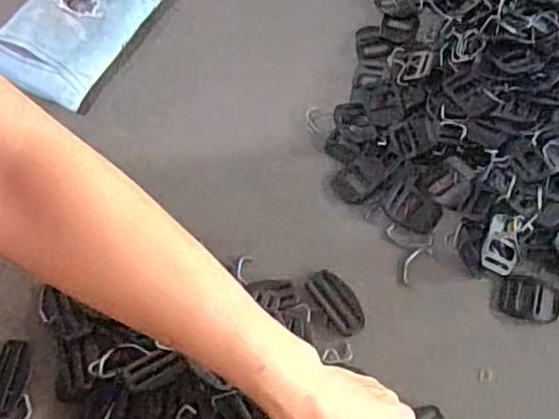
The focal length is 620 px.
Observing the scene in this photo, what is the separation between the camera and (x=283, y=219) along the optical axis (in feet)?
1.78

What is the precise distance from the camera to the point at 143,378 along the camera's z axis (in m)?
0.48

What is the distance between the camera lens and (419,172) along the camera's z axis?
546 mm

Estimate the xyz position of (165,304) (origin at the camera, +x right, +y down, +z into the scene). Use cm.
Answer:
(-5.9, 5.0, 33.7)

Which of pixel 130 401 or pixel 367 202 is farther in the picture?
pixel 367 202

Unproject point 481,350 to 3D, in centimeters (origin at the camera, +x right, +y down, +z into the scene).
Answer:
(16.0, 11.1, 47.7)

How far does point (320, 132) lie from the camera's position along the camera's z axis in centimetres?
57.7

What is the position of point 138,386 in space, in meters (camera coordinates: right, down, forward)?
(-0.103, 0.132, 0.475)

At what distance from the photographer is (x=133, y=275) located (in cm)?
33.0

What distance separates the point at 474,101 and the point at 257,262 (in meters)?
0.24

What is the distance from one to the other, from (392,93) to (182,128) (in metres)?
0.20

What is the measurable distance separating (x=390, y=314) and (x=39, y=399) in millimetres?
277

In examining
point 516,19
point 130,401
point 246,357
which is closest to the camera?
point 246,357

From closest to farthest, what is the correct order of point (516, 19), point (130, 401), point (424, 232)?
point (130, 401) → point (424, 232) → point (516, 19)

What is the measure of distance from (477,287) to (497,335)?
1.62 inches

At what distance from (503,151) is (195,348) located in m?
0.33

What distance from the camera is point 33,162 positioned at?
309mm

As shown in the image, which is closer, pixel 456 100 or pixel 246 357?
pixel 246 357

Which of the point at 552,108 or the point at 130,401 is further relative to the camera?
the point at 552,108

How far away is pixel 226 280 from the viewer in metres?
0.36

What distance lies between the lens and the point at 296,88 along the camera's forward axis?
59.5 centimetres

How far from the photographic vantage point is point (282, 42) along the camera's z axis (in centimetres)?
61.9

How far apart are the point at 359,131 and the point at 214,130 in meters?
0.14
